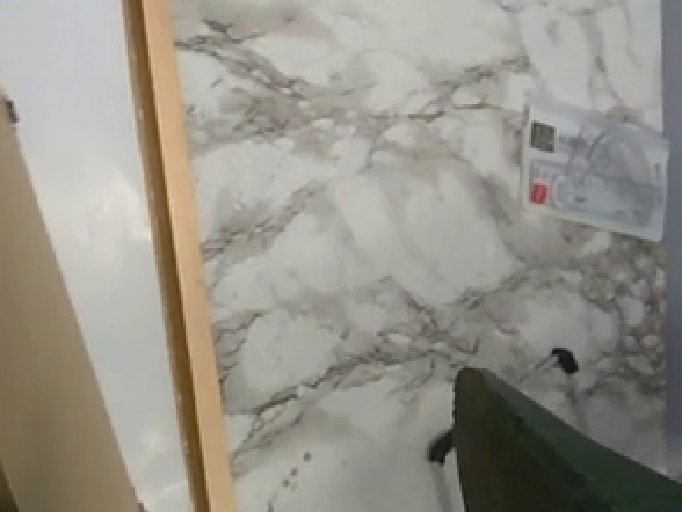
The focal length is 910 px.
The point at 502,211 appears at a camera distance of 0.620 metres.
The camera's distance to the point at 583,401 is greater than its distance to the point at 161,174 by 0.250 metres.
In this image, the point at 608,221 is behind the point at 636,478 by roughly 0.600 metres.
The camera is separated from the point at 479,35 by 0.608 metres.
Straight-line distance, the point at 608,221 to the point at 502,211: 0.122 metres.
